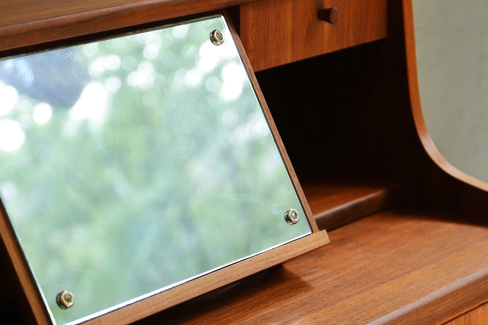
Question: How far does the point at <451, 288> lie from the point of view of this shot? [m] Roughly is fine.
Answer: 1.46 m

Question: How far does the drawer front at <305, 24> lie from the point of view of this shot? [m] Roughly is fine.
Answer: 1.54 m

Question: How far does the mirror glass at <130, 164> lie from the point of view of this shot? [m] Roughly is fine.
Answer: 1.35 m

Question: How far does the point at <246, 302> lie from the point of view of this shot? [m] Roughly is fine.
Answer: 1.43 m

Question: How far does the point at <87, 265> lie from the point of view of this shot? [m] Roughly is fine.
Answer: 1.30 m

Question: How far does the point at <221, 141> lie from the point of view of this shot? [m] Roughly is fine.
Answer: 1.43 m

